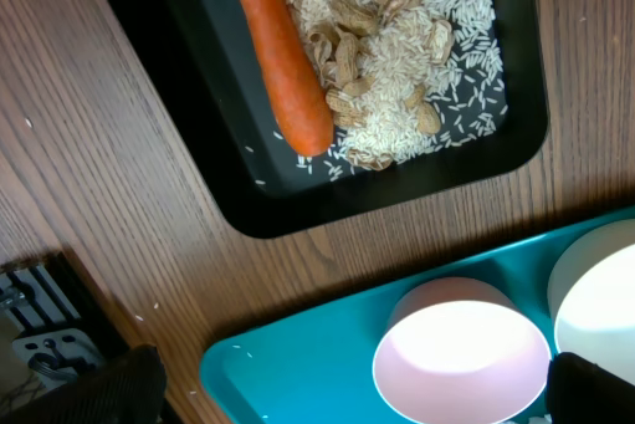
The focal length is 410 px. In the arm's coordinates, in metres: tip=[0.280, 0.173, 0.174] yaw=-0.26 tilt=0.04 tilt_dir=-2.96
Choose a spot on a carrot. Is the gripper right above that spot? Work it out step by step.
Carrot: at (296, 93)
Where the gripper would land: (365, 151)
Error right in the image: about -0.038 m
Error up in the image: about 0.037 m
Image right, in the arm's axes = (cos(yaw), sin(yaw)) = (cos(-0.26), sin(-0.26)) = (0.966, -0.257)
Image up, in the arm's axes = (-sin(yaw), cos(yaw)) = (0.257, 0.966)
Move = error right * image right + error up * image up = -0.038 * (0.966, -0.257) + 0.037 * (0.257, 0.966) = (-0.027, 0.046) m
New position = tip + move = (0.280, 0.173) + (-0.027, 0.046) = (0.253, 0.219) m
Distance to move = sqrt((-0.027)^2 + 0.046^2) = 0.053 m
Lined up (within 0.02 m)? 0.053 >= 0.02, so no
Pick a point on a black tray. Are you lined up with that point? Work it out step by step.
Black tray: at (188, 32)
Where the gripper would land: (365, 151)
Error right in the image: about -0.101 m
Error up in the image: about 0.065 m
Image right, in the arm's axes = (cos(yaw), sin(yaw)) = (cos(-0.26), sin(-0.26)) = (0.966, -0.257)
Image up, in the arm's axes = (-sin(yaw), cos(yaw)) = (0.257, 0.966)
Move = error right * image right + error up * image up = -0.101 * (0.966, -0.257) + 0.065 * (0.257, 0.966) = (-0.081, 0.089) m
New position = tip + move = (0.280, 0.173) + (-0.081, 0.089) = (0.199, 0.262) m
Distance to move = sqrt((-0.081)^2 + 0.089^2) = 0.120 m
Lined up (within 0.02 m)? 0.120 >= 0.02, so no
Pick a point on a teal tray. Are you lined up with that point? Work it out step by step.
Teal tray: at (287, 372)
Where the gripper would land: (365, 151)
Error right in the image: about -0.064 m
Error up in the image: about -0.200 m
Image right, in the arm's axes = (cos(yaw), sin(yaw)) = (cos(-0.26), sin(-0.26)) = (0.966, -0.257)
Image up, in the arm's axes = (-sin(yaw), cos(yaw)) = (0.257, 0.966)
Move = error right * image right + error up * image up = -0.064 * (0.966, -0.257) + (-0.200) * (0.257, 0.966) = (-0.113, -0.177) m
New position = tip + move = (0.280, 0.173) + (-0.113, -0.177) = (0.167, -0.004) m
Distance to move = sqrt((-0.113)^2 + (-0.177)^2) = 0.210 m
Lined up (within 0.02 m)? 0.210 >= 0.02, so no
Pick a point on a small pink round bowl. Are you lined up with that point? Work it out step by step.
Small pink round bowl: at (461, 359)
Where the gripper would land: (365, 151)
Error right in the image: about 0.080 m
Error up in the image: about -0.170 m
Image right, in the arm's axes = (cos(yaw), sin(yaw)) = (cos(-0.26), sin(-0.26)) = (0.966, -0.257)
Image up, in the arm's axes = (-sin(yaw), cos(yaw)) = (0.257, 0.966)
Move = error right * image right + error up * image up = 0.080 * (0.966, -0.257) + (-0.170) * (0.257, 0.966) = (0.034, -0.185) m
New position = tip + move = (0.280, 0.173) + (0.034, -0.185) = (0.314, -0.012) m
Distance to move = sqrt(0.034^2 + (-0.185)^2) = 0.188 m
Lined up (within 0.02 m)? 0.188 >= 0.02, so no
